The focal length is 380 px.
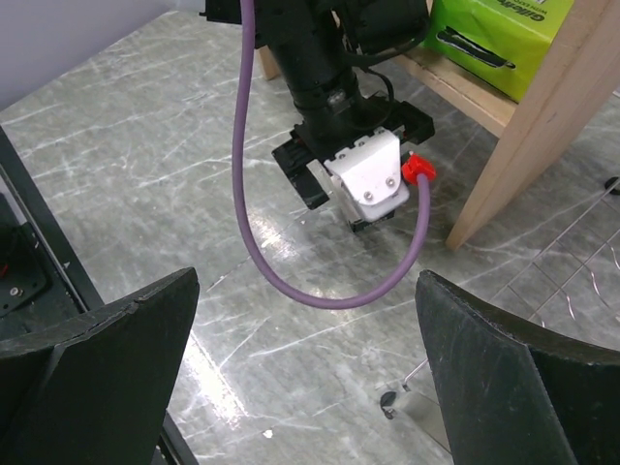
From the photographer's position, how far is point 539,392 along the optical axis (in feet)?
0.21

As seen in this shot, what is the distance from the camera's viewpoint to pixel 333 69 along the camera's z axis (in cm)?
29.7

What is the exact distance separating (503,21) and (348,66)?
0.12 m

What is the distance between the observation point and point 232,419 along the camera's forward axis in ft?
1.32

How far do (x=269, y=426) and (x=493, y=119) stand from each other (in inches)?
14.07

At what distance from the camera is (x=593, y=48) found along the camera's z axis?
0.21 meters

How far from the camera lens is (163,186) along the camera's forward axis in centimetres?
53.8

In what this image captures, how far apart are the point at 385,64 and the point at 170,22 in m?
0.41

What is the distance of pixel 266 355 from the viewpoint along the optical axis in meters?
0.43

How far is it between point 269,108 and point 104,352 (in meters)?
0.54

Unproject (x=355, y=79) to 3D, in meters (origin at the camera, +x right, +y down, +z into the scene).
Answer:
(0.031, -0.126, 0.318)

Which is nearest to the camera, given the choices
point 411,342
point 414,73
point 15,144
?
point 414,73

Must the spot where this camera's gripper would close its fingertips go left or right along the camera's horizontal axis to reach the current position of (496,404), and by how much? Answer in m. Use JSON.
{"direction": "right", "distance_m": 0.044}

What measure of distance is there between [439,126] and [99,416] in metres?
0.54

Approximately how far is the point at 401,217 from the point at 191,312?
37.6cm

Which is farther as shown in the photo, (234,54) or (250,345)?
(234,54)

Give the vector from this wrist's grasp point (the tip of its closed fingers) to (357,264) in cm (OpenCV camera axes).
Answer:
(5.4, 2.3, 31.2)

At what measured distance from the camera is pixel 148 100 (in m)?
0.61

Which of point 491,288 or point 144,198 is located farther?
point 144,198

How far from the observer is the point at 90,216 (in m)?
0.53

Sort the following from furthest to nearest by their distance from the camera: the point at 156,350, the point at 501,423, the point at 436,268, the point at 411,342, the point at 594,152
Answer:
the point at 594,152 > the point at 436,268 > the point at 411,342 > the point at 156,350 > the point at 501,423

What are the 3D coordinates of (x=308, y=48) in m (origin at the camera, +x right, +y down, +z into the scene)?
(-0.007, -0.134, 0.280)

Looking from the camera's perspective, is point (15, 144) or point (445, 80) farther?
point (15, 144)

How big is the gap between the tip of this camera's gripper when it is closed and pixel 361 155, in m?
0.18

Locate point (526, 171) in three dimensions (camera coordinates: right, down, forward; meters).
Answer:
(0.210, -0.059, 0.380)

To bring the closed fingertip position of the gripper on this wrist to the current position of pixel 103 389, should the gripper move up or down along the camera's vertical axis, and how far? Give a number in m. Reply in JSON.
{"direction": "down", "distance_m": 0.018}

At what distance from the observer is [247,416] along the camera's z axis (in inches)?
15.84
